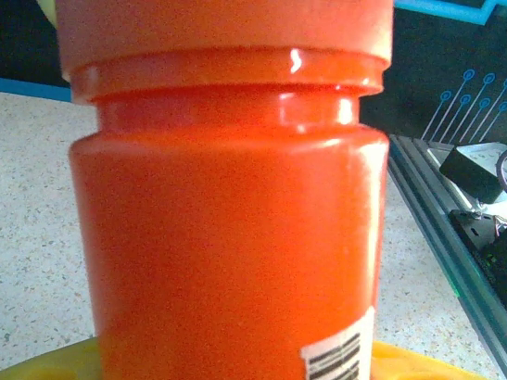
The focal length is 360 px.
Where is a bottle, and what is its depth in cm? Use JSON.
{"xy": [223, 259], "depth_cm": 4.6}
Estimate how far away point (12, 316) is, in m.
0.287
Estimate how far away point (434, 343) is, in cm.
33.4
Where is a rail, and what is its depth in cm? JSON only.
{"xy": [456, 251], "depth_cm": 44.5}
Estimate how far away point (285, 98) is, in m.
0.046
